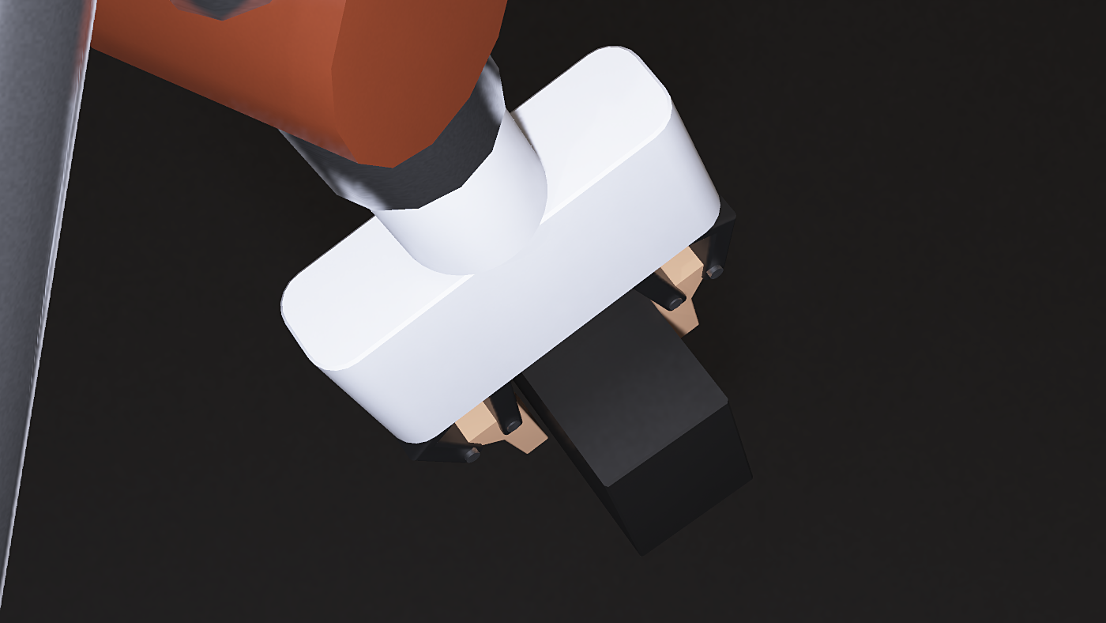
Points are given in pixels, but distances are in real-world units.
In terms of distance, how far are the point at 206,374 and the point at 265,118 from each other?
2.478 feet

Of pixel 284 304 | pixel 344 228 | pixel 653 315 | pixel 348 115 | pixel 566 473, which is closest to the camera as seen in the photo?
pixel 348 115

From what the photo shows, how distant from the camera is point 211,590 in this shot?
994mm

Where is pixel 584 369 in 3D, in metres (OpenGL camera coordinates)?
(0.009, -0.017, -0.606)

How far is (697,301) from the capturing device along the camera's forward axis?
4.213 feet

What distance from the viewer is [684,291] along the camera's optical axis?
1.998 ft

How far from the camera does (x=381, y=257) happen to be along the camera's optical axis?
0.525m

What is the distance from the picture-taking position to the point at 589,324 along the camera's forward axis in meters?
0.611

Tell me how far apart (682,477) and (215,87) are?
254 millimetres

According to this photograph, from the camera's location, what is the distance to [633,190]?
0.531 metres

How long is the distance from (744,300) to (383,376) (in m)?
0.780

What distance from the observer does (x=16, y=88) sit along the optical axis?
31.1 centimetres

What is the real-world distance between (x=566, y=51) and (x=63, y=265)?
0.490m

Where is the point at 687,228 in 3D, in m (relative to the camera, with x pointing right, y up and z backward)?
(0.037, 0.023, -0.564)

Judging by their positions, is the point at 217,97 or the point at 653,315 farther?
the point at 653,315

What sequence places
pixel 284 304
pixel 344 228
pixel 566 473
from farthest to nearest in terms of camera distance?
pixel 344 228 → pixel 566 473 → pixel 284 304

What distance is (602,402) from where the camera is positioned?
60.0cm

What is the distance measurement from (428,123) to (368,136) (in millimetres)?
22

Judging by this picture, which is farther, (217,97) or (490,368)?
(490,368)

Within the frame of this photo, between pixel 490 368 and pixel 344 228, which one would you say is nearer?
pixel 490 368

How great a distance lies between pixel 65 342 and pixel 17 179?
33.70 inches

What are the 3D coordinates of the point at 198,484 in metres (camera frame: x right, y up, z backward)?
(-0.183, -0.089, -1.062)

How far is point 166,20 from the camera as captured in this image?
1.302ft
